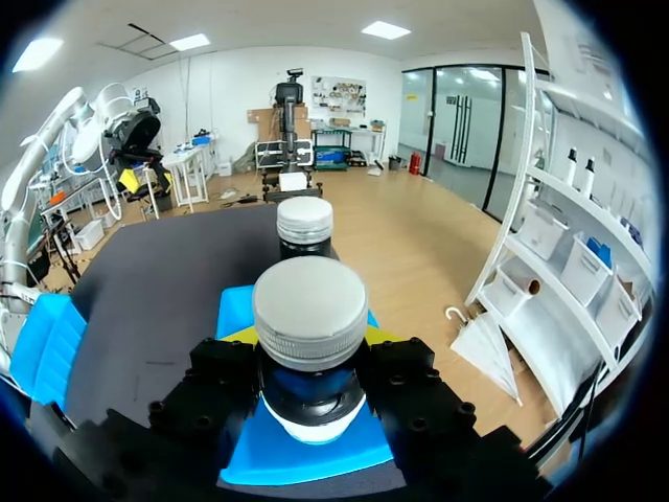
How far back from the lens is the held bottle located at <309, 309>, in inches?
It's about 2.7 in away.

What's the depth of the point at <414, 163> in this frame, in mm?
Roughly 3798 mm.

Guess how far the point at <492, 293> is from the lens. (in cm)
The point at <492, 293> sits about 103.7 cm away.

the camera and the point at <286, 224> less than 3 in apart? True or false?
False

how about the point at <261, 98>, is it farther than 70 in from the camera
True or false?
True

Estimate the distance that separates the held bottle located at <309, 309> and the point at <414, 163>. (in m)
Roughly 4.424 m in a straight line.

